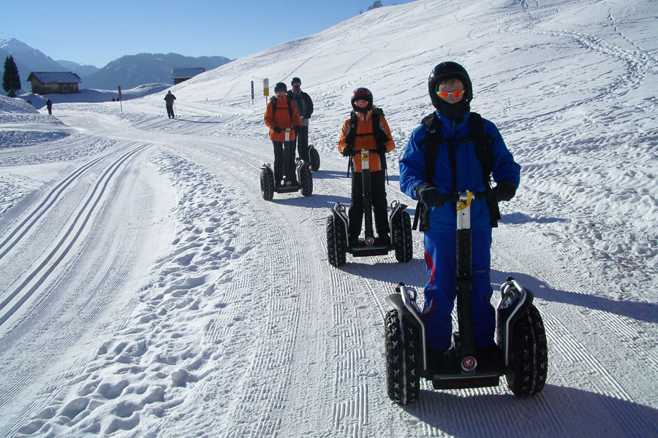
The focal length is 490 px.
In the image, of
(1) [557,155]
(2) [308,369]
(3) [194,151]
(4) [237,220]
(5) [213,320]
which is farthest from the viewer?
(3) [194,151]

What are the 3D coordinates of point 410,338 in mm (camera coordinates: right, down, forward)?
(526, 771, 3191)

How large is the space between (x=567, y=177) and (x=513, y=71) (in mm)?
15022

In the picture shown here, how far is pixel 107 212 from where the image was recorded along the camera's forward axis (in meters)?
9.45

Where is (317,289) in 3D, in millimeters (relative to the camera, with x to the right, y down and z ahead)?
(-124, 772, 5410)

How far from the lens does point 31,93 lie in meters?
78.8

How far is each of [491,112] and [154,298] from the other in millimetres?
14095

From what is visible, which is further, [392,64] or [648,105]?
[392,64]

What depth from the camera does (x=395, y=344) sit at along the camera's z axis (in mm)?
3203

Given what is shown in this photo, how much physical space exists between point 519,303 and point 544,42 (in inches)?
1072

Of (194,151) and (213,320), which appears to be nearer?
(213,320)

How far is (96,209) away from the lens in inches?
382

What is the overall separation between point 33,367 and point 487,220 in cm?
393

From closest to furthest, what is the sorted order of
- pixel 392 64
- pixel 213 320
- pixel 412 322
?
1. pixel 412 322
2. pixel 213 320
3. pixel 392 64

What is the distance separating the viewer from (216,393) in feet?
11.8

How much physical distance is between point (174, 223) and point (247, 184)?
123 inches

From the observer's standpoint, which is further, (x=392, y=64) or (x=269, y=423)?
(x=392, y=64)

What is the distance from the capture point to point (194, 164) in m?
14.1

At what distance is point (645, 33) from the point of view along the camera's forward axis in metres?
24.0

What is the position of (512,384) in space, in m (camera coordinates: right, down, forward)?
(1.21, 1.09, 3.24)

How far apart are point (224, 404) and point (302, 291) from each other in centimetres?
202

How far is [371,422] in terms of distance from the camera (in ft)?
10.5

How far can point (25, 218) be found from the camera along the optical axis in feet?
30.1
